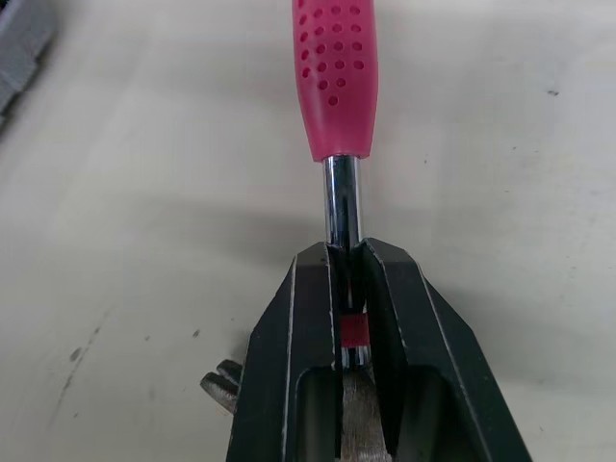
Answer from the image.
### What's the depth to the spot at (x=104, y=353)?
4.6 in.

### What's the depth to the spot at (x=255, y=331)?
2.6 in.

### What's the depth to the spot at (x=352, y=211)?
3.7 in.

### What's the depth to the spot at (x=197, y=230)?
4.9 in.

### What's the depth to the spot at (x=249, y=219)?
4.9 in.

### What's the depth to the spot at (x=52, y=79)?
6.0 in.

